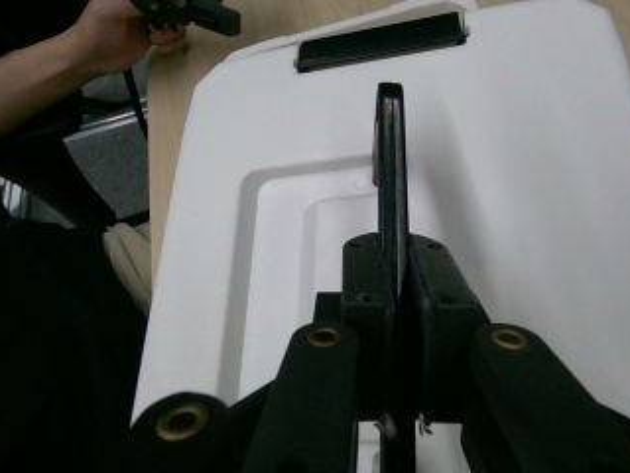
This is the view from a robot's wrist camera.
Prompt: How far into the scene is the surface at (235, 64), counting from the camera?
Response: Looks like 7.9 in.

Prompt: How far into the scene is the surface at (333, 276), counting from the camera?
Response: Looks like 5.8 in.

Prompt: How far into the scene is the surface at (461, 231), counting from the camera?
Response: Looks like 5.0 in.

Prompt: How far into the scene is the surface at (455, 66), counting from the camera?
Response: Looks like 6.2 in.

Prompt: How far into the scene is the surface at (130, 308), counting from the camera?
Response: Looks like 18.1 in.

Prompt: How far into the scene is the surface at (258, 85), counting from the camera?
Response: Looks like 7.5 in.

